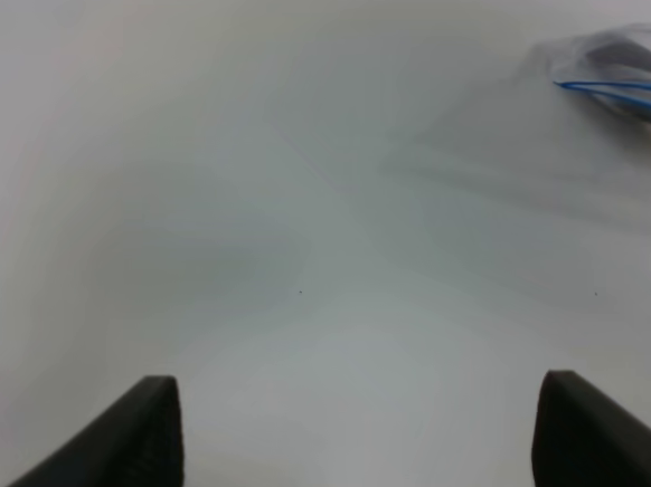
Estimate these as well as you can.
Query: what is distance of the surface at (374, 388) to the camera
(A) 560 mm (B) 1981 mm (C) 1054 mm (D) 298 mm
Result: D
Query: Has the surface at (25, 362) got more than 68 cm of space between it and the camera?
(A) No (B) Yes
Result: A
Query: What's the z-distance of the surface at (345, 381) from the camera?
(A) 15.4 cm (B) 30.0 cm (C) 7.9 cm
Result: B
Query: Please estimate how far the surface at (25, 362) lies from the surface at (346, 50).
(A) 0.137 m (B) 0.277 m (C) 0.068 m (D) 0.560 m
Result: B
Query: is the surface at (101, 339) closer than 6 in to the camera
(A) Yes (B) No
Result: B
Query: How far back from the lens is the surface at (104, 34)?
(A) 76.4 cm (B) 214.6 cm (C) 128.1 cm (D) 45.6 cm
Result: D
